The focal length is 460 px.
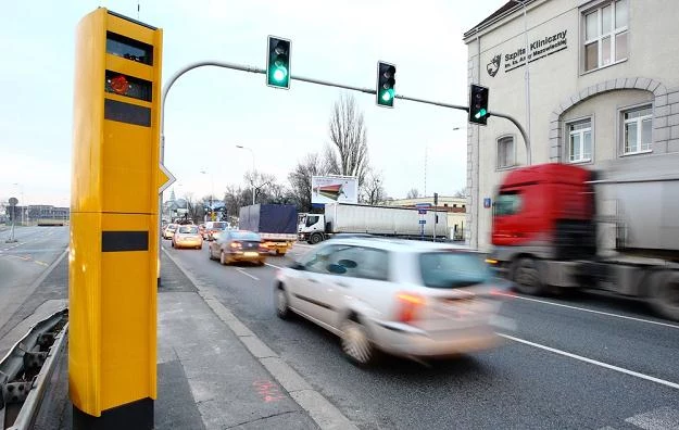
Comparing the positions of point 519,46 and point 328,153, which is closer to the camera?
point 519,46

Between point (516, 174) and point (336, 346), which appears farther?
point (516, 174)

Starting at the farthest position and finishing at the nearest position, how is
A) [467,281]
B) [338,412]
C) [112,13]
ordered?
[467,281] → [338,412] → [112,13]

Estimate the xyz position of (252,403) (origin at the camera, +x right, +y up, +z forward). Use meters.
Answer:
(-0.80, -1.74, 4.21)

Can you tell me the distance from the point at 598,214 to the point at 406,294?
820 cm

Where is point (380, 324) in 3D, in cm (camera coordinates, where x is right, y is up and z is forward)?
(46, -123, 514)

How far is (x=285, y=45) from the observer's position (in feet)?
38.6

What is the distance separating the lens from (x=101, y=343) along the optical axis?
9.72 ft

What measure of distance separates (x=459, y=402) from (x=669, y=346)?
425 cm

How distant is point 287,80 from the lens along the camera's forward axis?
1194cm

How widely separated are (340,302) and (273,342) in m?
1.40

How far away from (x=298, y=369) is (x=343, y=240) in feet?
6.55

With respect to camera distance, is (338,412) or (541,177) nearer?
(338,412)

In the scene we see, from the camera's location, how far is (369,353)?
5.37 m

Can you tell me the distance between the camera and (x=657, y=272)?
9.04 m

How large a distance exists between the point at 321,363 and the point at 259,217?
20.8 meters

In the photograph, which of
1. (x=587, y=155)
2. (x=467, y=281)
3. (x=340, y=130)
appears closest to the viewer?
(x=467, y=281)

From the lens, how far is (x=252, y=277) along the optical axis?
1476 cm

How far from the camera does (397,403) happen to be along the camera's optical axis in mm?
4461

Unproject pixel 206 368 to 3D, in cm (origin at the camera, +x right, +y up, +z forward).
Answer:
(-150, -174, 516)

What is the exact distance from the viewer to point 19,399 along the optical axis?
140 inches

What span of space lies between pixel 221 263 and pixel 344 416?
16.4m

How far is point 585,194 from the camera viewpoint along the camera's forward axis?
1122 cm
